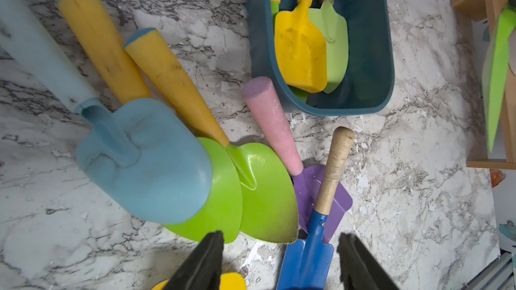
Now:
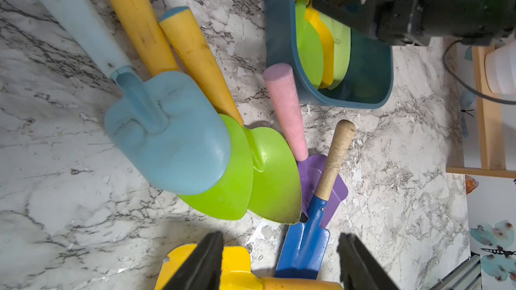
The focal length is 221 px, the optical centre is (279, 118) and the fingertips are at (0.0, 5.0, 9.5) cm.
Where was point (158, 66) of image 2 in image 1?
[125, 94]
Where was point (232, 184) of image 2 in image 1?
[219, 208]
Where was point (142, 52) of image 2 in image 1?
[109, 82]
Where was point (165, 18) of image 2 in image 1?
[129, 43]
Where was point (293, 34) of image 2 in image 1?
[271, 45]
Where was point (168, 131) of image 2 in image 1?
[141, 162]
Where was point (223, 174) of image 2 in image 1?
[207, 198]
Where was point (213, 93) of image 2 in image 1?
[190, 115]
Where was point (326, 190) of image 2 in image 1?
[325, 204]
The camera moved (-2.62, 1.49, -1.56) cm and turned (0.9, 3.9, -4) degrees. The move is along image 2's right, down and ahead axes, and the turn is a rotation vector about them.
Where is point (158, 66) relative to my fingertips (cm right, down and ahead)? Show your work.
Same point in image 1: (125, 94)
Lens distortion: small
With the camera's turn undone = (125, 94) rotated by (-0.9, -3.9, 4) degrees = (104, 85)
Disparity in x = 104 - 158 = -54 px
Pixels from centre = 104 - 279 = -175 px
Depth = (focal length * move right - pixels from centre * move ahead) / disparity = (221 * (-2.62) - (-175) * (-1.56)) / (-54) = (-579.02 - 273) / (-54) = -852.02 / (-54) = 15.8 cm
Right of the camera = (x - centre x) * depth / focal length = (158 - 279) * 15.8 / 221 = -8.7 cm
Down from the camera = (y - centre y) * depth / focal length = (66 - 118) * 15.8 / 221 = -3.7 cm
Offset = (right, down, depth) - fingertips = (-8.7, -3.7, 15.8) - (0.0, 5.0, 9.5) = (-8.7, -8.7, 6.3) cm
Between the fingers? no
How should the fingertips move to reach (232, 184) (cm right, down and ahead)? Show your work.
Same point in image 1: (219, 208)
Lens distortion: small
With the camera's turn undone = (219, 208) rotated by (-0.9, -3.9, 4) degrees = (196, 209)
Disparity in x = 196 - 232 = -36 px
Pixels from centre = 196 - 279 = -83 px
Depth = (focal length * move right - pixels from centre * move ahead) / disparity = (221 * (-2.62) - (-83) * (-1.56)) / (-36) = (-579.02 - 129.48) / (-36) = -708.5 / (-36) = 19.7 cm
Right of the camera ~ -4.2 cm
Down from the camera ~ 5.5 cm
Offset = (right, down, depth) - fingertips = (-4.2, 5.5, 19.7) - (0.0, 5.0, 9.5) = (-4.2, 0.5, 10.2) cm
Between the fingers? no
